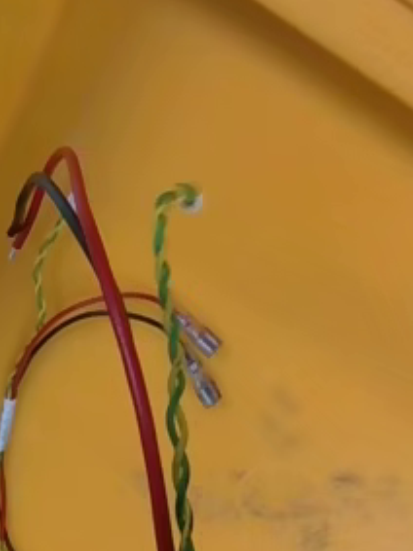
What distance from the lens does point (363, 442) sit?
25.7 cm

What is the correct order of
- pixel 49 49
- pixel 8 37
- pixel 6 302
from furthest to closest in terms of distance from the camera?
pixel 6 302
pixel 49 49
pixel 8 37

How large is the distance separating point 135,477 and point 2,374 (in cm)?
6.2

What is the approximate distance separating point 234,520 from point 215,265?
9.7 centimetres

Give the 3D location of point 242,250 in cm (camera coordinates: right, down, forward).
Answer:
(1.1, -0.8, 24.7)

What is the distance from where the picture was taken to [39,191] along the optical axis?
0.254 metres

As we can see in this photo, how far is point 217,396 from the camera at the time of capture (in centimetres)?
26.0

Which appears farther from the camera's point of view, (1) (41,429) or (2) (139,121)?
(1) (41,429)

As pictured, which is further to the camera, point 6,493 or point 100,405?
point 6,493

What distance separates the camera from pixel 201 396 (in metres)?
0.261

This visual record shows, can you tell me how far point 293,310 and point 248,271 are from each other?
19 millimetres

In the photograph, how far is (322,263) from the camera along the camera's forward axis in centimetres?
24.3

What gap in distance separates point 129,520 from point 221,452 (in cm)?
4.9

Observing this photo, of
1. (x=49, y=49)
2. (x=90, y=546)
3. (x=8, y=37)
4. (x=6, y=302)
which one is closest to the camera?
(x=8, y=37)

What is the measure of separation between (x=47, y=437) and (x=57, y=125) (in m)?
0.115

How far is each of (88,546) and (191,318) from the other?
10.8 centimetres

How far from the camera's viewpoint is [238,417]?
264 millimetres

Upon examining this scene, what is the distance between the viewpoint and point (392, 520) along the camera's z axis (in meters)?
0.263

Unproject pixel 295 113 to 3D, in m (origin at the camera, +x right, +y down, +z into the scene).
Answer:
(0.026, -0.047, 0.233)

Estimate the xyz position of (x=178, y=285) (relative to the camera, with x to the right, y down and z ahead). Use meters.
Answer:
(-0.009, 0.004, 0.255)

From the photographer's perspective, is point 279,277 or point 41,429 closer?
point 279,277

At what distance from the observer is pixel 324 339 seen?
0.818ft

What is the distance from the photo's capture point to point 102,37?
0.784ft
